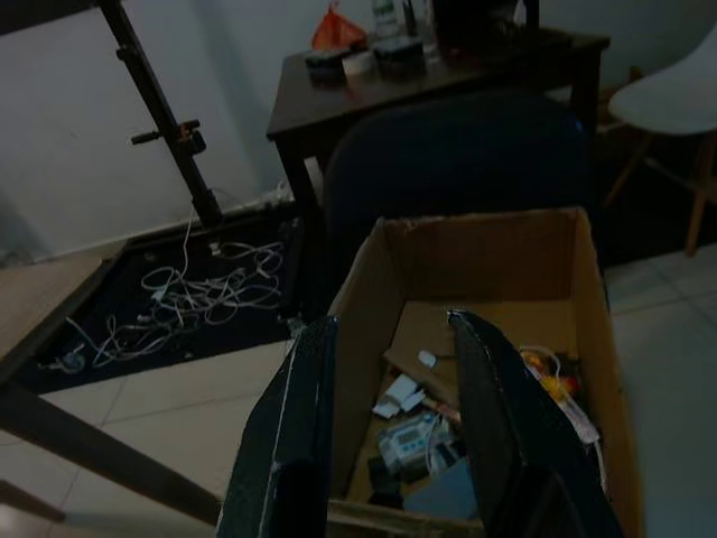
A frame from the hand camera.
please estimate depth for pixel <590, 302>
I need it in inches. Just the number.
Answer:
21.6
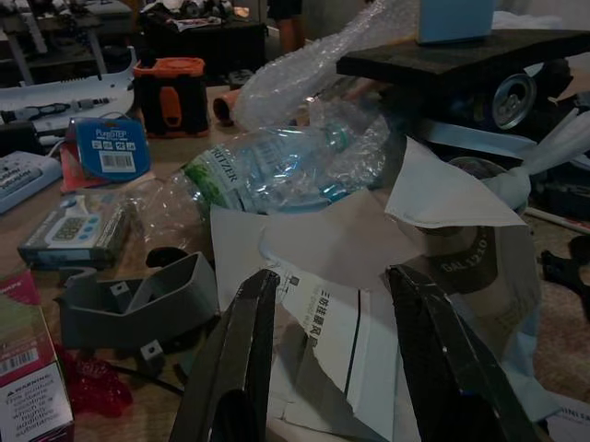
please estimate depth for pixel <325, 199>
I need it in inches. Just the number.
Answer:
13.1
